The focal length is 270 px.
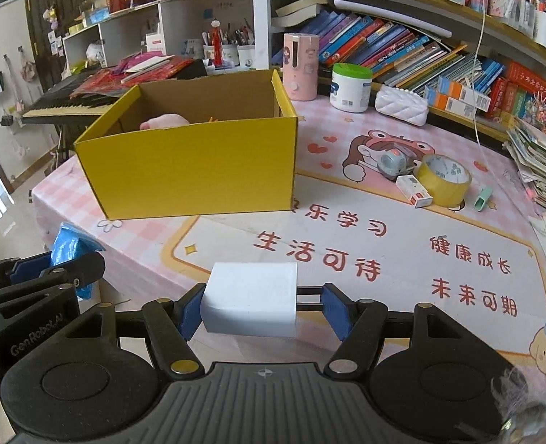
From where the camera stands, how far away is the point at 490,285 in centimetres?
24.6

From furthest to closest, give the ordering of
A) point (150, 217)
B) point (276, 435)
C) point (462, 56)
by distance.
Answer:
1. point (462, 56)
2. point (150, 217)
3. point (276, 435)

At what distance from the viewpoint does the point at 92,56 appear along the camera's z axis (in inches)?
38.53

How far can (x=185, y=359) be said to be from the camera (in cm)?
5.9

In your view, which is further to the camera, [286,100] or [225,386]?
[286,100]

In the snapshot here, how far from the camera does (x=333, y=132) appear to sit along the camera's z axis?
1.603 ft

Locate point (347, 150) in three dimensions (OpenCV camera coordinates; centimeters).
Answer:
(12.8, -12.3, 44.1)

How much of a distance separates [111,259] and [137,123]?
23.1 cm

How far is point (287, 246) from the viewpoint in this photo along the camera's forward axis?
0.957 feet

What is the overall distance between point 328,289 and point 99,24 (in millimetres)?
1374

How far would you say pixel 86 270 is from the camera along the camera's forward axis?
0.135m

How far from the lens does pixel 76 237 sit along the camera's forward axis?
0.487 ft

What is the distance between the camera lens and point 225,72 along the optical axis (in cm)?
80.4

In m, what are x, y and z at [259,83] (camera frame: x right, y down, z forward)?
(-0.021, -0.232, 0.409)

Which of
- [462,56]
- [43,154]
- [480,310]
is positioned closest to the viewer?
[480,310]

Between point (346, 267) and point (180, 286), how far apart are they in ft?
0.562

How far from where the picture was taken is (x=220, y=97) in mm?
422

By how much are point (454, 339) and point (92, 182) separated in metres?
0.350

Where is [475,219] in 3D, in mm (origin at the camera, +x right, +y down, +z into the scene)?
(312, -4, 329)

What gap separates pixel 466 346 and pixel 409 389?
2.7 centimetres

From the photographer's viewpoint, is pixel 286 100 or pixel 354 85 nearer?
pixel 286 100

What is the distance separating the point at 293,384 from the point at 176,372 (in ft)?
0.088
